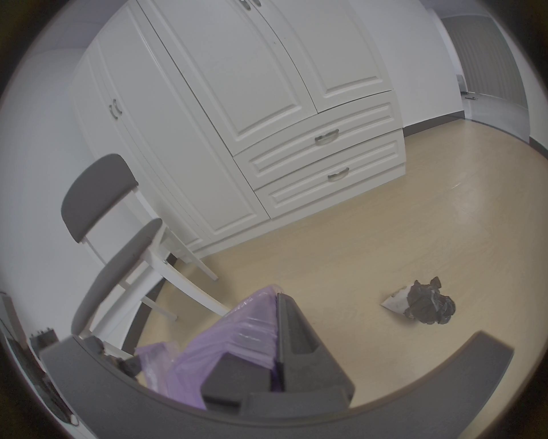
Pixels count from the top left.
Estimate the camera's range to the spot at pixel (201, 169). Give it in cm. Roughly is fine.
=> About 63 cm.
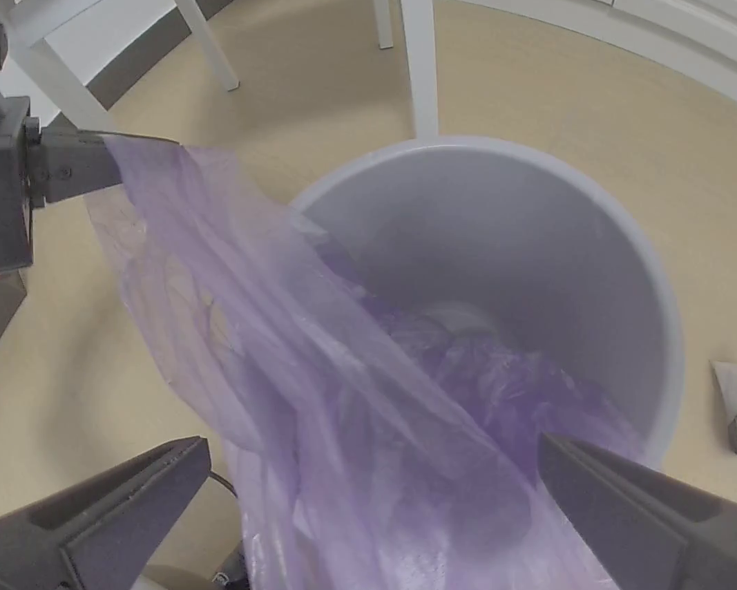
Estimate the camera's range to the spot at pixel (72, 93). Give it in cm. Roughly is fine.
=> About 24 cm.
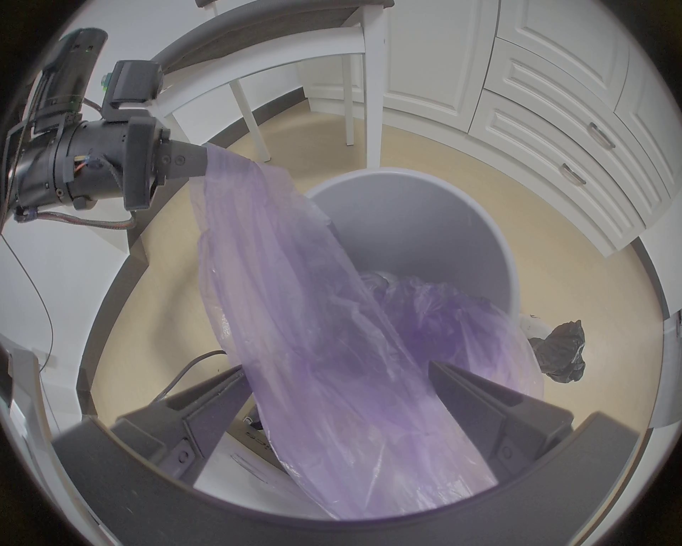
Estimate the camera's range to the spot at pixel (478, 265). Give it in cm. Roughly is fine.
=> About 16 cm.
